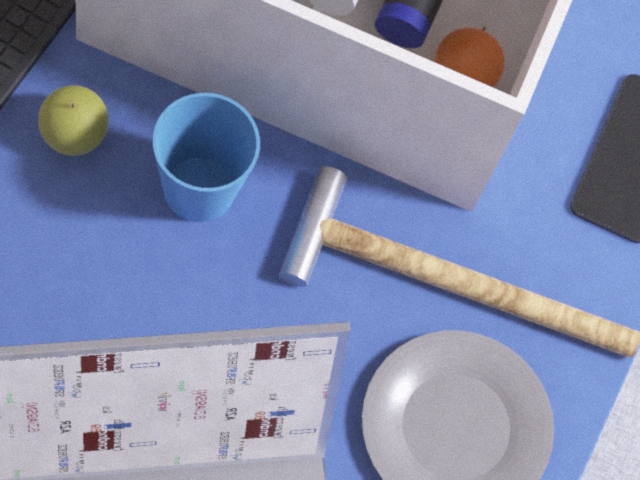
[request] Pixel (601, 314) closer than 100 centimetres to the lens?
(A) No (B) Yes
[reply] A
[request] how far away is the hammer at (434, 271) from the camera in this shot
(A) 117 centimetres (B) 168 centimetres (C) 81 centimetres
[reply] B
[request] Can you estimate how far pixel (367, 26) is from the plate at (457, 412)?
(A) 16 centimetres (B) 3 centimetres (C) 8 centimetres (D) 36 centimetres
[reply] D
